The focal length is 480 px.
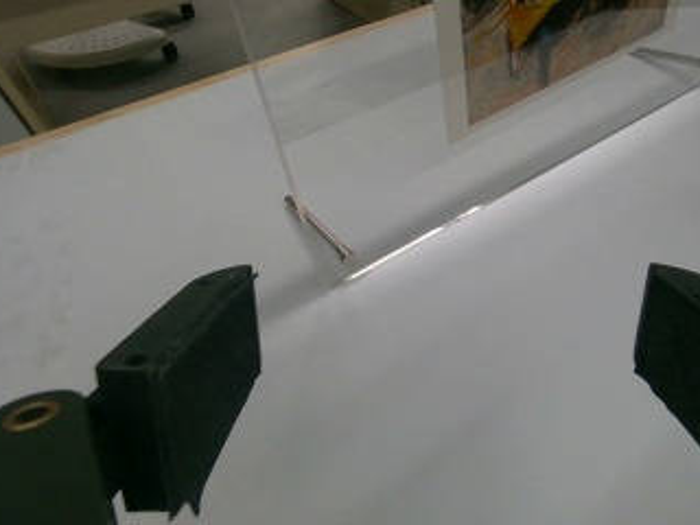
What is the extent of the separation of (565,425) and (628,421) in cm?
2.5

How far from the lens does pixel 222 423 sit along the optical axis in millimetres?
82

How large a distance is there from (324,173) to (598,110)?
193 millimetres

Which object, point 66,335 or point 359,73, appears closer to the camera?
point 66,335

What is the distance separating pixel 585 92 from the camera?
0.326 metres

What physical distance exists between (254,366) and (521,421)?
13.1 centimetres

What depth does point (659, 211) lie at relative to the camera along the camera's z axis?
9.65 inches

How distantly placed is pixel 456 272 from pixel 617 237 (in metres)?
0.089

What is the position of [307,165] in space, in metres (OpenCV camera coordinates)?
(-0.026, -0.061, 0.301)

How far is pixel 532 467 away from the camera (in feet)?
0.561

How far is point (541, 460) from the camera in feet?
0.565

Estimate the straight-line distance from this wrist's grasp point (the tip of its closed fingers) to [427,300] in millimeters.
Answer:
115

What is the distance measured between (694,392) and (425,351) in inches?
5.40

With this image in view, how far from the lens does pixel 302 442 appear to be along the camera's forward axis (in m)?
0.188

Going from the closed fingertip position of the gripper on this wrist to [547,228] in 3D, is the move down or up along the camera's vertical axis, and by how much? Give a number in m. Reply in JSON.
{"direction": "up", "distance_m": 0.026}

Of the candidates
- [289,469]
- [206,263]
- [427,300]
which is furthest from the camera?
[206,263]

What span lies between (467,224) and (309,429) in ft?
0.441

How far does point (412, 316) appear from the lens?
0.220 metres

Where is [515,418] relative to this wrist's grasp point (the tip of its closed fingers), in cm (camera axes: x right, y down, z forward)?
(4.5, 5.5, 7.2)

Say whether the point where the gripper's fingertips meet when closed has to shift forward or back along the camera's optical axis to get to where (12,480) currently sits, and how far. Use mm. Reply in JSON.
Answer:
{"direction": "back", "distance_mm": 58}

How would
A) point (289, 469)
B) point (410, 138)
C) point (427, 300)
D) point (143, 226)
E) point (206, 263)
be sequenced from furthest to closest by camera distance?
point (410, 138)
point (143, 226)
point (206, 263)
point (427, 300)
point (289, 469)

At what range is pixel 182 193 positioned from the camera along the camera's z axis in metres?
0.295

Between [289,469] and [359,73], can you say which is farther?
[359,73]

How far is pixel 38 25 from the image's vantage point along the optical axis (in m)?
1.134

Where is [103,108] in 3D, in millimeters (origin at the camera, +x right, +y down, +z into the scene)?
(-750, -474, 1530)

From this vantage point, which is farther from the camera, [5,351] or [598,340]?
[5,351]

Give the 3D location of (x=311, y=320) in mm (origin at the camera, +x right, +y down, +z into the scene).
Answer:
(-17, 27, 225)
